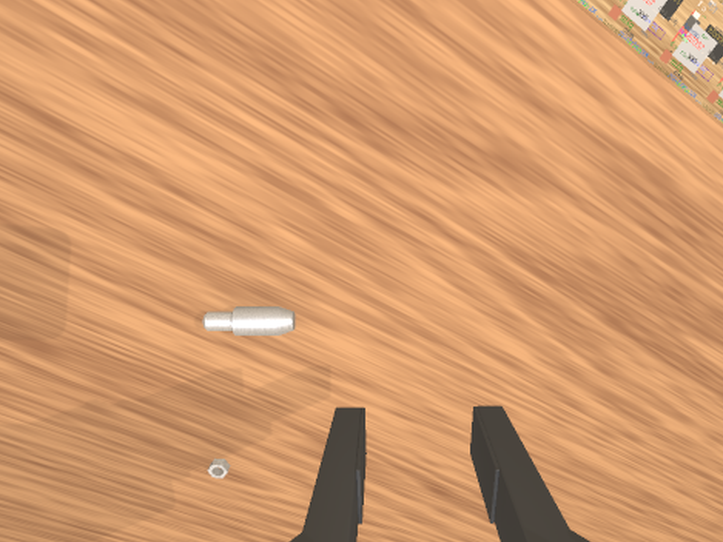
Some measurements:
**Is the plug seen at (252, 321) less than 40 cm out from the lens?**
Yes

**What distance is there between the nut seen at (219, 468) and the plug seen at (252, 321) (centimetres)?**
Roughly 10.7 cm

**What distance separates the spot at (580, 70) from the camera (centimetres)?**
Roughly 16.5 cm

